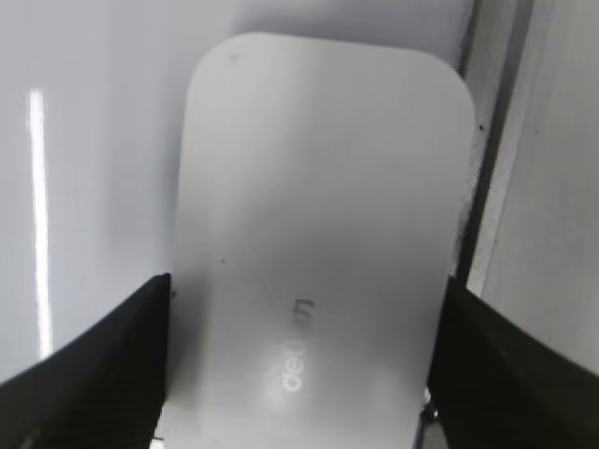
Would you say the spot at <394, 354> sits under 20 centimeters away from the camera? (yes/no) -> Yes
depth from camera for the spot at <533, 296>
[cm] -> 13.8 centimeters
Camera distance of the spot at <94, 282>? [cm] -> 14.3 centimeters
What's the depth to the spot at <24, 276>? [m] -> 0.144 meters
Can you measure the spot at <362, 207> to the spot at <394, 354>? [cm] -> 3.4 centimeters
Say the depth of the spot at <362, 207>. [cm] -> 9.9 centimeters
